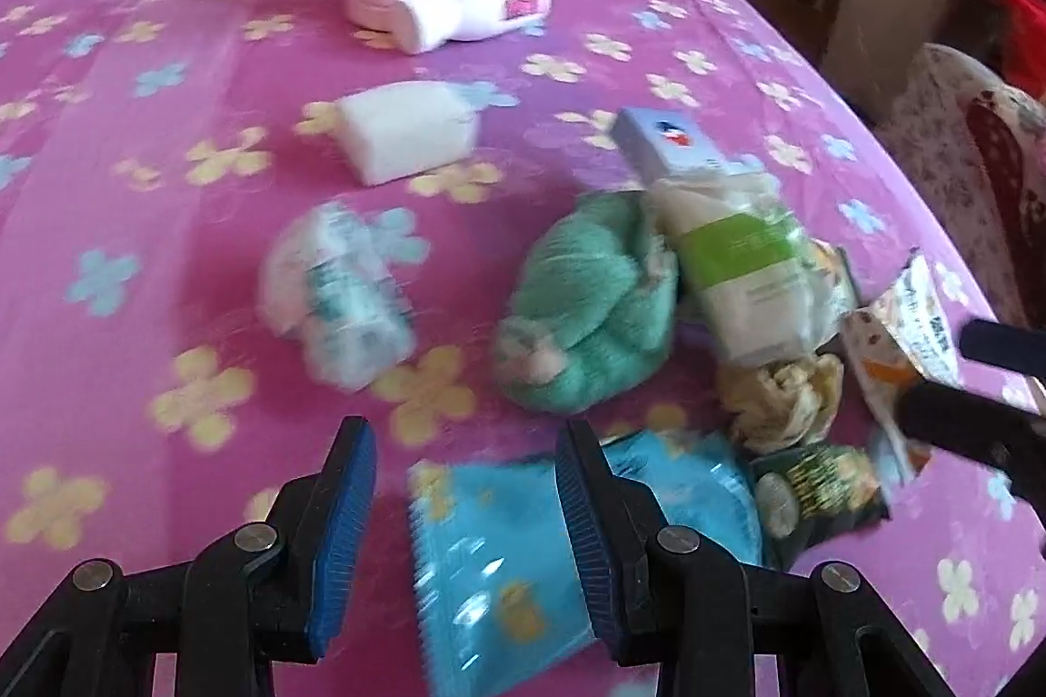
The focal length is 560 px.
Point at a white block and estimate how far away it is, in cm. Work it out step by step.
Location: (406, 131)
Edges: (340, 147), (475, 109)
Span in pixels = sqrt((475 - 340)^2 + (147 - 109)^2) = 140 px
True span: about 6.7 cm
Distance from the camera = focal length * true span / span in pixels = 560 * 6.7 / 140 = 26.8 cm
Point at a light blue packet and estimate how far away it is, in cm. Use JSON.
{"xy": [500, 581], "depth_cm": 14.5}
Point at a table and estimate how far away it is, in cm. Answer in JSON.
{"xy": [18, 217], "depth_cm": 22.0}
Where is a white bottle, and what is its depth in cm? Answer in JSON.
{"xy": [482, 8], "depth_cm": 33.4}
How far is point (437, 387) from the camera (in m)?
0.20
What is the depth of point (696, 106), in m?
0.36
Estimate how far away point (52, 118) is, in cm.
26.9
